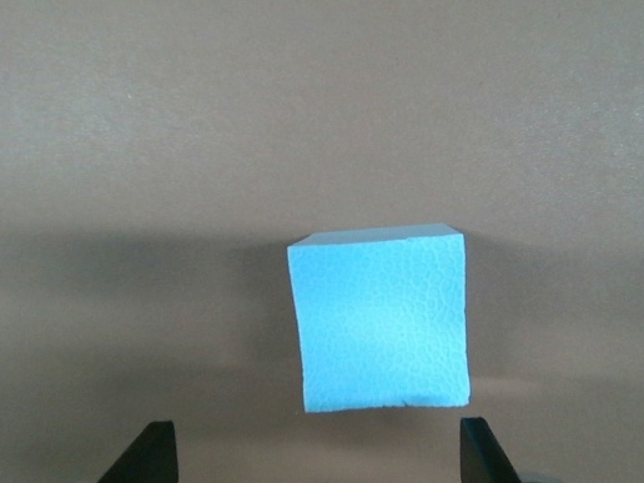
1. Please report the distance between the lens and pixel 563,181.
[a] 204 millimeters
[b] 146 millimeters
[a] 204 millimeters
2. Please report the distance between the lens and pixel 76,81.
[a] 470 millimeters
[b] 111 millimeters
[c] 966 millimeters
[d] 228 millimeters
[d] 228 millimeters
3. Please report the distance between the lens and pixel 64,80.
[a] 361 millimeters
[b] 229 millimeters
[b] 229 millimeters
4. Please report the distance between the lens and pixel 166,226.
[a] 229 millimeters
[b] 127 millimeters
[a] 229 millimeters
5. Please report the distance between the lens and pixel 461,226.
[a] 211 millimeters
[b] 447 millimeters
[a] 211 millimeters
